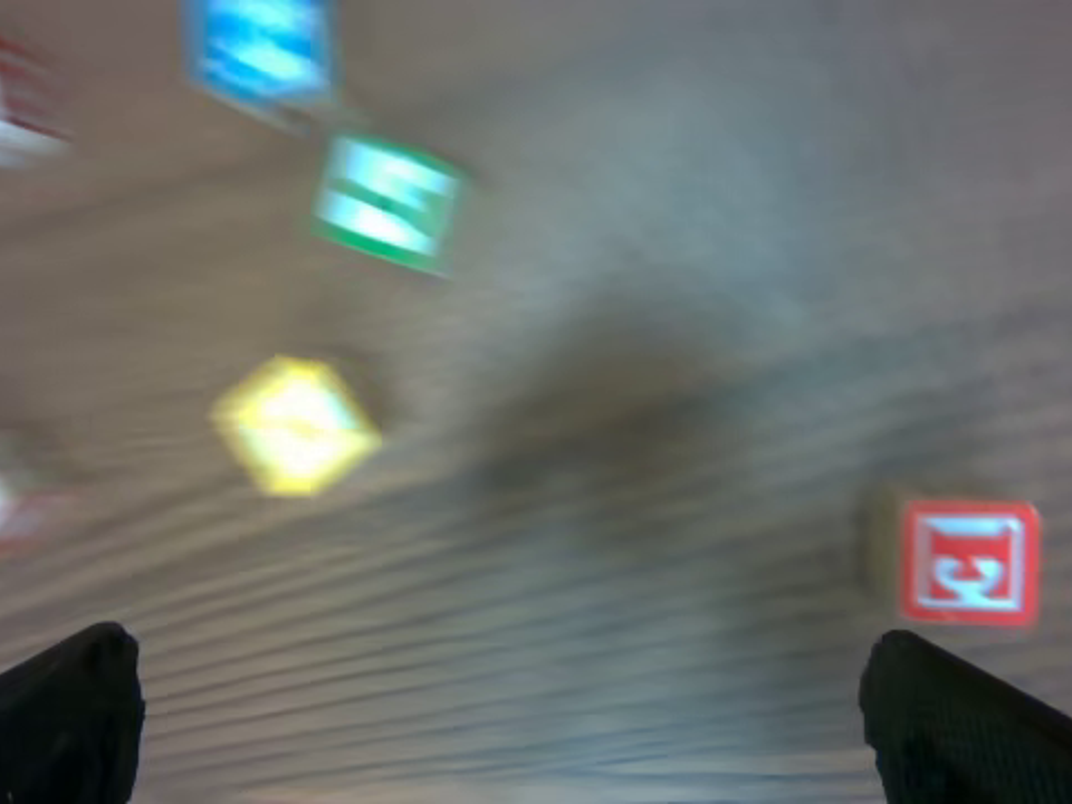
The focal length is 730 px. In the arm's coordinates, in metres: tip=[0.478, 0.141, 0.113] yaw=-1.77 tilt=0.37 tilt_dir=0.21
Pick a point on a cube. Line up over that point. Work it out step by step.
Cube: at (293, 425)
Where the gripper would land: (581, 481)
Offset right in the image ≈ -0.076 m
Offset up in the image ≈ 0.017 m
Image right, in the arm's axes = (cos(yaw), sin(yaw)) = (cos(-1.77), sin(-1.77)) = (-0.198, -0.980)
Image up, in the arm's axes = (-sin(yaw), cos(yaw)) = (0.980, -0.198)
Move = offset right × image right + offset up × image up = -0.076 × (-0.198, -0.980) + 0.017 × (0.980, -0.198) = (0.032, 0.071) m
New position = tip + move = (0.478, 0.141) + (0.032, 0.071) = (0.510, 0.212) m
Length of the move = √(0.032² + 0.071²) = 0.078 m
Lined up to begin with (within 0.02 m)? 0.078 ≥ 0.02, so no
